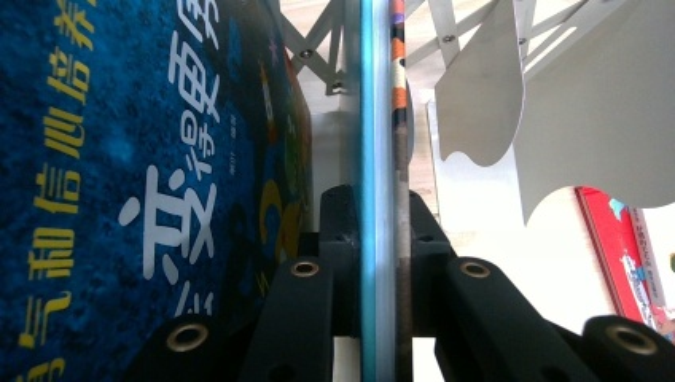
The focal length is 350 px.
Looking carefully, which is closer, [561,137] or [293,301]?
[293,301]

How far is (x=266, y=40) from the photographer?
0.177 metres

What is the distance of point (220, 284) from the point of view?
0.362ft

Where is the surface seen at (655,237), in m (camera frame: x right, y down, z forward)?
(0.294, 0.043, 0.318)

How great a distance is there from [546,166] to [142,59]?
0.322m

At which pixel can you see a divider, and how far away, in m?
(478, 88), 0.248 m

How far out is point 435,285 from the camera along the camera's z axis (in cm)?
7.8

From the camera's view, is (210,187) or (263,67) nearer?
(210,187)

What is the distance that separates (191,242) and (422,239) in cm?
6.1

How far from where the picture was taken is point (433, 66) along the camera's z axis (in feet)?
1.155

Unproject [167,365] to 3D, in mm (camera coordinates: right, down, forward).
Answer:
(-25, 26, 51)

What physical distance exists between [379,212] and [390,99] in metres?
0.025

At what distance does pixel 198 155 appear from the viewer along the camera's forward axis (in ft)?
0.325

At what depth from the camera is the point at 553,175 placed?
0.969 ft

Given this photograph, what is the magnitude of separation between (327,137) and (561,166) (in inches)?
8.04

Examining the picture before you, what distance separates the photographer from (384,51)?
7.9cm

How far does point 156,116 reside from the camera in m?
0.080

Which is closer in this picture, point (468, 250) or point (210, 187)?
point (210, 187)
